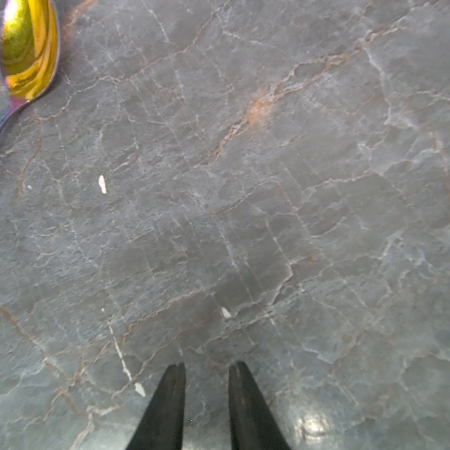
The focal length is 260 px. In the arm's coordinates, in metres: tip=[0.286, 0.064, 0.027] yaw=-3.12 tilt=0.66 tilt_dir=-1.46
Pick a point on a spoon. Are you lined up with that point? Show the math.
Spoon: pixel (30, 33)
Going straight down, the gripper lands at: (212, 360)
Error right in the picture: about -0.088 m
Error up in the picture: about 0.140 m
Picture right, in the arm's axes = (cos(yaw), sin(yaw)) = (cos(-3.12), sin(-3.12)) = (-1.000, -0.022)
Picture up, in the arm's axes = (-sin(yaw), cos(yaw)) = (0.022, -1.000)
Move = error right * picture right + error up * picture up = -0.088 * (-1.000, -0.022) + 0.140 * (0.022, -1.000) = (0.091, -0.138) m
Goal = tip + move = (0.286, 0.064) + (0.091, -0.138) = (0.377, -0.074) m
Length of the move = sqrt(0.091^2 + (-0.138)^2) = 0.165 m
Lined up (within 0.02 m)? 0.165 >= 0.02, so no
